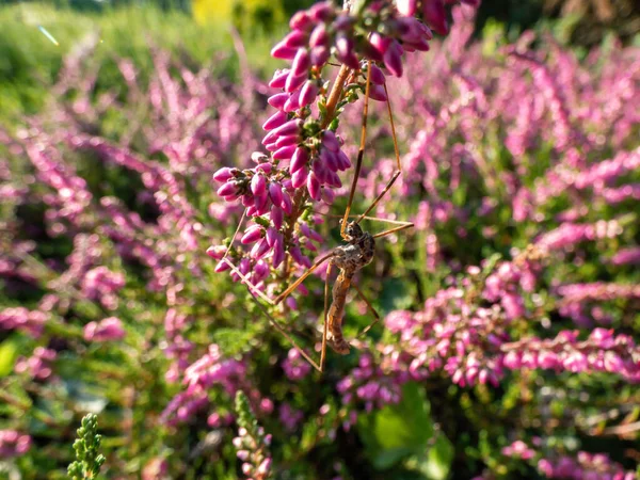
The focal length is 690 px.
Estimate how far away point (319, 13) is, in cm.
7.5
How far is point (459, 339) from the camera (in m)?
0.12
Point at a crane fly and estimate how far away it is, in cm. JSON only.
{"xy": [340, 255], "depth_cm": 10.5}
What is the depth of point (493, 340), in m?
0.12
